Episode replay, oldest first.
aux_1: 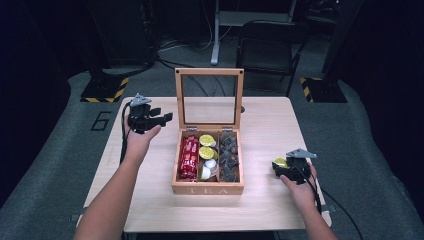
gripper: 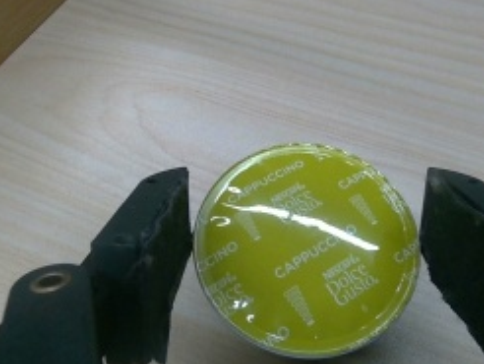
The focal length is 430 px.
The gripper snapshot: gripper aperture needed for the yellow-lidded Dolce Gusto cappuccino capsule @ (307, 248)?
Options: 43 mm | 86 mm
43 mm
